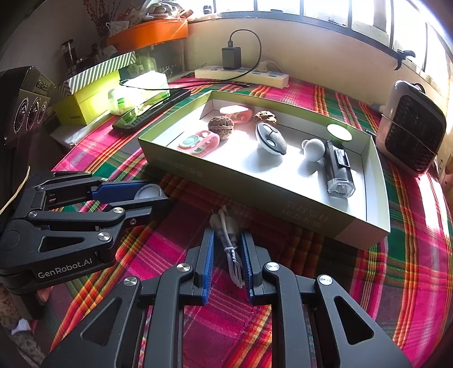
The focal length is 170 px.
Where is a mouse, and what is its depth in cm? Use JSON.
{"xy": [271, 139], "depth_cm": 17.3}
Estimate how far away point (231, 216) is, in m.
0.141
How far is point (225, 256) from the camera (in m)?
0.120
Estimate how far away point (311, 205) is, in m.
0.107
